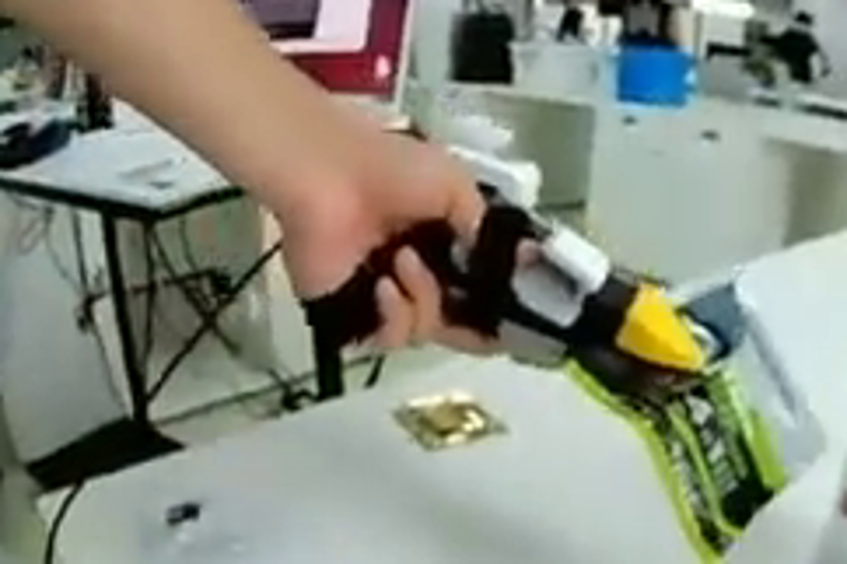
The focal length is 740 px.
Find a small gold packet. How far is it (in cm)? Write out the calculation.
Location: (439, 422)
Opposite edges: (403, 429), (489, 412)
Size in pixels = √((489 − 403)² + (429 − 412)²) = 88 px
Physical size ≈ 6.2 cm
Distance = focal length × physical size ÷ size in pixels = 740 × 6.2 ÷ 88 = 52.1 cm
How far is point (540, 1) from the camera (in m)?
4.92
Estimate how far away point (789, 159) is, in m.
2.79
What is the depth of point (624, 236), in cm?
310.2
